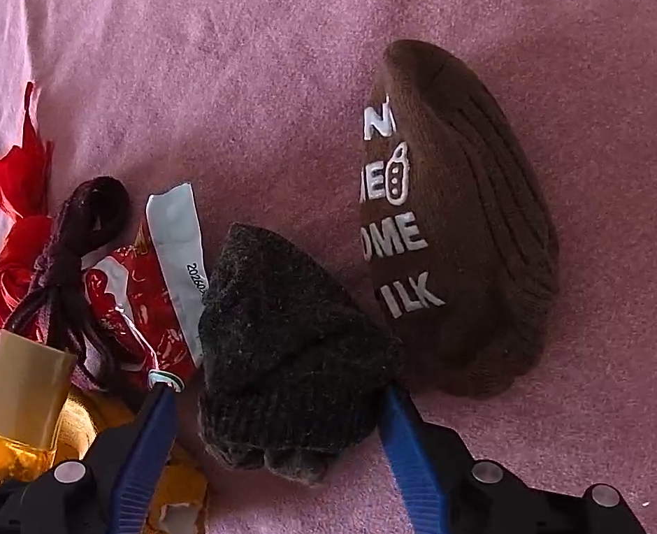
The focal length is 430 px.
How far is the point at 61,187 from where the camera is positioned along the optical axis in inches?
8.14

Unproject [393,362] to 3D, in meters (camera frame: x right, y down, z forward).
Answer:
(0.018, 0.026, 0.115)

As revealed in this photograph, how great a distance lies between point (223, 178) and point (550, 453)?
15.2 centimetres

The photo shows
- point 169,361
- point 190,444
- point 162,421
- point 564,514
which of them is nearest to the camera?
point 564,514

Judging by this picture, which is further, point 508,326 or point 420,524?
point 508,326

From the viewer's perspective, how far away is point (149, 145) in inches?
7.15

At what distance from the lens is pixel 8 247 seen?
17.6 centimetres

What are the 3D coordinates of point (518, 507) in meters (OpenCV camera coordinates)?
(0.038, 0.044, 0.066)

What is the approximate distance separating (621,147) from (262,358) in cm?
12.4

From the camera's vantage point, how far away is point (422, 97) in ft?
0.326

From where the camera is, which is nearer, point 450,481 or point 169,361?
point 450,481

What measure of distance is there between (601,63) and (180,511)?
218 mm

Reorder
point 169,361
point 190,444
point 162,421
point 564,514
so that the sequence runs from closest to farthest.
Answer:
point 564,514, point 162,421, point 169,361, point 190,444

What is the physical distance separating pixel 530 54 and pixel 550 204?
0.164 ft

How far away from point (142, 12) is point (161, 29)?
0.025m

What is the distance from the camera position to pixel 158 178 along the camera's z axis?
0.176 metres

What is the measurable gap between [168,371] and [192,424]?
3.6 cm

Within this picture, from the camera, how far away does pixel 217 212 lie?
16.2cm

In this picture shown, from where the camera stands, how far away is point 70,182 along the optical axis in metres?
0.203

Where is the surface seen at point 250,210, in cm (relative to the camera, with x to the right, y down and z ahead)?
(-2.9, -2.1, 15.7)

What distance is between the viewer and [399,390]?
0.110m

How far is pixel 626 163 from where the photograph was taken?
0.106 m
